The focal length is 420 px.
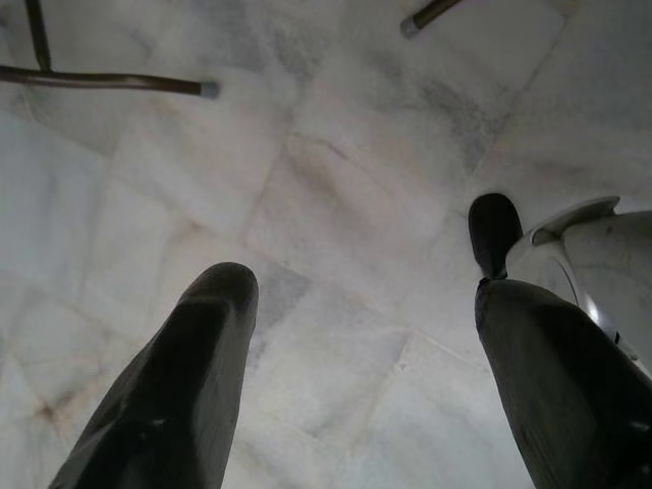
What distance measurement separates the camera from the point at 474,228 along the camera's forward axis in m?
0.602

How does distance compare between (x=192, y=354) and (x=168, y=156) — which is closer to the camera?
(x=192, y=354)

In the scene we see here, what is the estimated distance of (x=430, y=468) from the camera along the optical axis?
2.200 ft

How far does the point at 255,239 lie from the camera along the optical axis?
69.2 centimetres

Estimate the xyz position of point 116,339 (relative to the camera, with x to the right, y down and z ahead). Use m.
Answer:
(-0.402, 0.183, 0.790)

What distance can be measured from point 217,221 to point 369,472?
496mm

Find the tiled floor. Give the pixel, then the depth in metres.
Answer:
[336, 153], 0.650 metres

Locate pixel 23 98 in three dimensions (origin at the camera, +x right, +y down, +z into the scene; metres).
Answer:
(-0.607, -0.295, 0.827)

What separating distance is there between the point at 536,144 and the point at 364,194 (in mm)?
259

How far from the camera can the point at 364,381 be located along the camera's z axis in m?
0.678

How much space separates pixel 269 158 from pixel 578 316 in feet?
2.082

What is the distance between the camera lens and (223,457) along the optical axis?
2.89 inches

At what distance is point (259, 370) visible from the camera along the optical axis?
0.714 metres

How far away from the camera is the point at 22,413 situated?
85.6cm

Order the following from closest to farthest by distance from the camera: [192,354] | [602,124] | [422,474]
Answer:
[192,354], [602,124], [422,474]

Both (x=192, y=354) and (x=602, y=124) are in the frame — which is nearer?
(x=192, y=354)

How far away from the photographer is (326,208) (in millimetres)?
662

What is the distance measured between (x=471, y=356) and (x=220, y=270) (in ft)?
2.042
